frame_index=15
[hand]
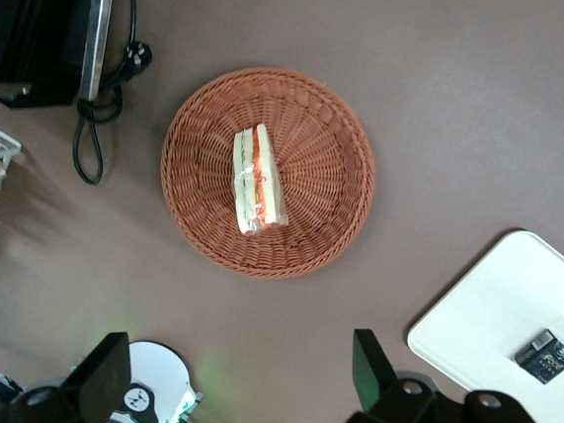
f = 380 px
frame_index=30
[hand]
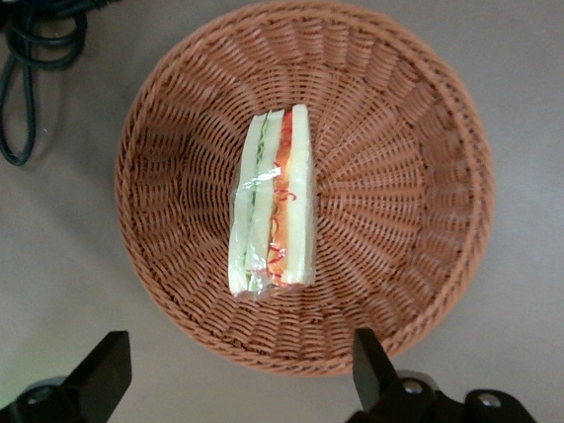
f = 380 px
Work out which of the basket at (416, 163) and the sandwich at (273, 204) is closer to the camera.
the sandwich
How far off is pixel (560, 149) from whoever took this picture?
12.0 in
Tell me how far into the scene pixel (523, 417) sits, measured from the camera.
3.8 in
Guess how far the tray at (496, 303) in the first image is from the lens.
23.5 in
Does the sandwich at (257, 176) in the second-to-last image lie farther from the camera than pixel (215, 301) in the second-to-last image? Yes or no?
no
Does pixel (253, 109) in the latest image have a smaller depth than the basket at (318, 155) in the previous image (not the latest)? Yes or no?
yes
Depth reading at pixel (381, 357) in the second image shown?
5.0 in
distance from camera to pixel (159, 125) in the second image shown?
12.4 in
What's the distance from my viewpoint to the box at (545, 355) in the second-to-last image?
23.0 in
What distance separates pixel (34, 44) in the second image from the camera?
14.1 in
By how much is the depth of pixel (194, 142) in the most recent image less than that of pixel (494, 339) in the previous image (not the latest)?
10.8 in
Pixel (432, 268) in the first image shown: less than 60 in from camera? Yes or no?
yes
